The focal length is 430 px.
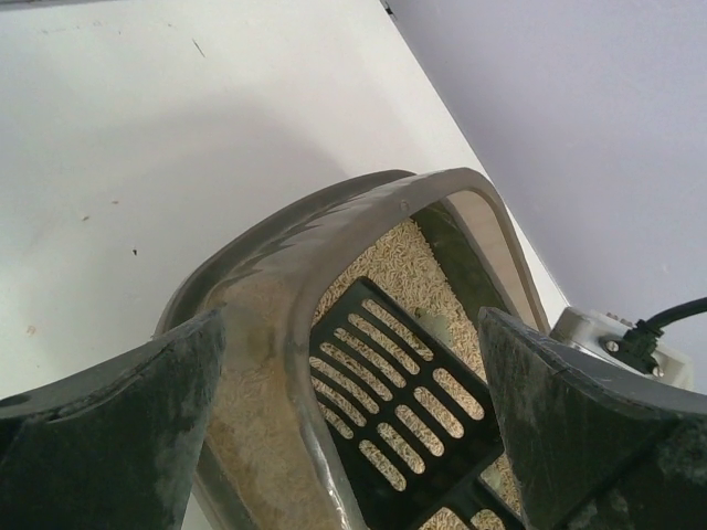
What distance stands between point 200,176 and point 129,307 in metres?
0.10

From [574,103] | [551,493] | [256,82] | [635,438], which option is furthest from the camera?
[574,103]

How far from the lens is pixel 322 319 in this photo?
23.8cm

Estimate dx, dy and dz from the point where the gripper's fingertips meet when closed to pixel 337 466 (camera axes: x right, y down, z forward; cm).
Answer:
(-0.5, 5.3, 0.3)

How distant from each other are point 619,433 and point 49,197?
25.2 cm

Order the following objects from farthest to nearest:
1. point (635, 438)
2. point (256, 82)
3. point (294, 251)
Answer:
point (256, 82), point (294, 251), point (635, 438)

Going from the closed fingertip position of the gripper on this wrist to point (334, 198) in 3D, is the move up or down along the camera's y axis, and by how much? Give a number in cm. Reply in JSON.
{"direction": "up", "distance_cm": 5.6}

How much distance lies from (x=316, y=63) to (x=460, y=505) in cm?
35.8

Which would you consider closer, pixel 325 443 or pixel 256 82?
pixel 325 443

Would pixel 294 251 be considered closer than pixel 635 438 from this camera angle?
No

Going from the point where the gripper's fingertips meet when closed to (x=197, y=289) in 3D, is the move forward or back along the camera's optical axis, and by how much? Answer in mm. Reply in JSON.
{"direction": "forward", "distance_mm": 33}

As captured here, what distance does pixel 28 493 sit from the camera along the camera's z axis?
63mm

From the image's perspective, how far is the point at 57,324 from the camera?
0.20 metres

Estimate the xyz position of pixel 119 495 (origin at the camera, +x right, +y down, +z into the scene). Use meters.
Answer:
(-0.047, 0.045, 0.084)

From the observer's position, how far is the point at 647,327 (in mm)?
183

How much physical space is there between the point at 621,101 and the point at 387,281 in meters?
0.40

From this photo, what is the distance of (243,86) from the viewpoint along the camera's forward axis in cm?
31.9

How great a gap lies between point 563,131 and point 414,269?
35.6cm

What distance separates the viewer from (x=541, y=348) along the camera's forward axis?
103mm

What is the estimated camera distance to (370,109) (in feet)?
1.37

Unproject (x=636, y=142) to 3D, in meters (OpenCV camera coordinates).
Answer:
(0.339, -0.149, 0.515)

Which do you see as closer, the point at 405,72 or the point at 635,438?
the point at 635,438

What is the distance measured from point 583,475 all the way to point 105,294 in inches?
8.65

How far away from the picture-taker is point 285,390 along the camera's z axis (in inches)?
5.80

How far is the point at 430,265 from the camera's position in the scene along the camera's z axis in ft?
1.12

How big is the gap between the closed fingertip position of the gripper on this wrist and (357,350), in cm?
9.8

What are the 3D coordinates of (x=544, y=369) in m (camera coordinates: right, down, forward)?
(0.043, 0.024, 0.097)
